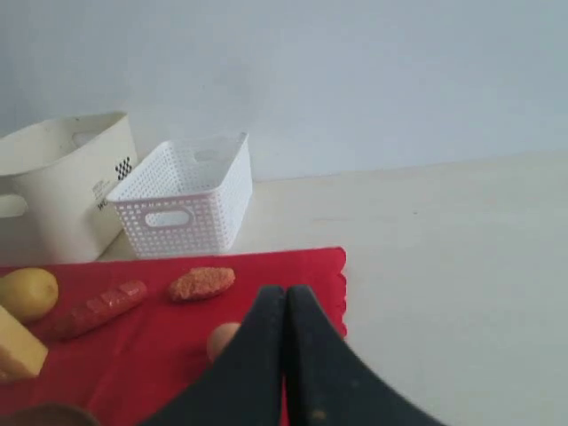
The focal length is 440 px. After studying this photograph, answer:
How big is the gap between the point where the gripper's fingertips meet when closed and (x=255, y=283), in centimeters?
35.2

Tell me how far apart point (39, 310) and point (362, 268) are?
0.344 m

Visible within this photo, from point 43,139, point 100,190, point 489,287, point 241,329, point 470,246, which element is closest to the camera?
point 241,329

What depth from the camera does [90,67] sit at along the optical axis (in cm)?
67.2

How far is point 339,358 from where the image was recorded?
81mm

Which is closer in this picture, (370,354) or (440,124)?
(370,354)

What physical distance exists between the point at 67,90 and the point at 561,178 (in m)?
0.731

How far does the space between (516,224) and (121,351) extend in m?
0.444

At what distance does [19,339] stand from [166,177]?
0.328m

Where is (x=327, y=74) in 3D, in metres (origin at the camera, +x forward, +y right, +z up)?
(0.629, 0.066, 0.174)

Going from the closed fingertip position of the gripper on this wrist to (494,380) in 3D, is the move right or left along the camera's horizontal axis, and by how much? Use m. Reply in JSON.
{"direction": "right", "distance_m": 0.158}

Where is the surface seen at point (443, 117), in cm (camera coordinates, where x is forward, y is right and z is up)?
(64.0, 23.4, 11.3)

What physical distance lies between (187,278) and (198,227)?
0.267ft

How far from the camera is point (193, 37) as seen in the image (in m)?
0.629

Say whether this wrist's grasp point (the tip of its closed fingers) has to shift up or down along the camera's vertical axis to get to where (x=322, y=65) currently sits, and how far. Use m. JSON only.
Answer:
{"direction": "up", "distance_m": 0.219}

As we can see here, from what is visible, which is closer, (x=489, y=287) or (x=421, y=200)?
(x=489, y=287)

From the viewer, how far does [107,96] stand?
69.1 centimetres

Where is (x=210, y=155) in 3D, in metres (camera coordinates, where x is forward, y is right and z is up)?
(0.706, -0.115, 0.064)

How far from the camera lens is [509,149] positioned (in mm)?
651

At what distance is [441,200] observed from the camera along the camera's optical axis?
58.1 cm

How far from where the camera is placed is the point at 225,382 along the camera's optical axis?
0.072 meters

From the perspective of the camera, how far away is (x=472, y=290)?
16.59 inches

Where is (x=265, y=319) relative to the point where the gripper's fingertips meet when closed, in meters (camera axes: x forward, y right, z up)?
(-0.025, -0.005, 0.007)

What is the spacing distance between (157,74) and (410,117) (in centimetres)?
38.3

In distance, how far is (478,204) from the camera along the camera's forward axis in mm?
557

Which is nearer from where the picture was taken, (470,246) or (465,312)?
(465,312)

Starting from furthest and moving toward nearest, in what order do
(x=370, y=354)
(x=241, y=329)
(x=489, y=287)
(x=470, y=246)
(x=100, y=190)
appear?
(x=100, y=190), (x=470, y=246), (x=489, y=287), (x=370, y=354), (x=241, y=329)
